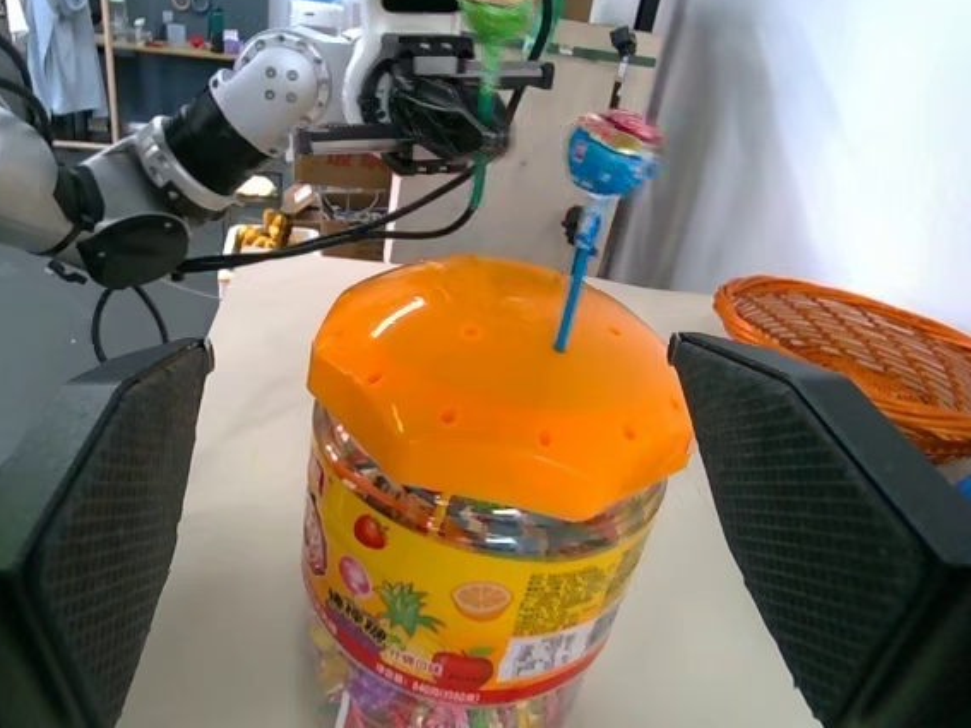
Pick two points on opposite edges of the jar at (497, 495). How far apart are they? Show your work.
True span ≈ 11.8 cm
Edges: (308, 489), (660, 501)
Apparent span = sqrt((660 - 308)^2 + (501 - 489)^2) = 352 px
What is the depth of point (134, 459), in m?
0.075
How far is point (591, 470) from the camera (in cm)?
18.7
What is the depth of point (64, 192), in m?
0.354
